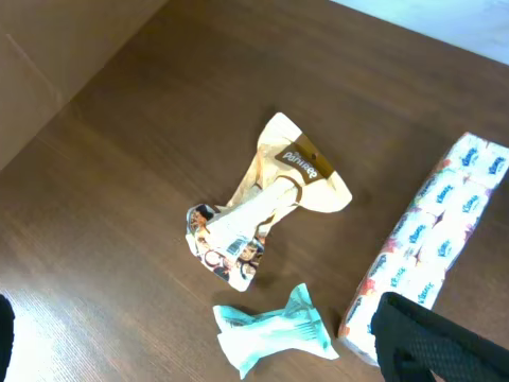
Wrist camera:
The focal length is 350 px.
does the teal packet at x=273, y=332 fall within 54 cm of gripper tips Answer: yes
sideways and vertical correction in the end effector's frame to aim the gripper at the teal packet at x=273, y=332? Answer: right by 7.1 cm, down by 22.4 cm
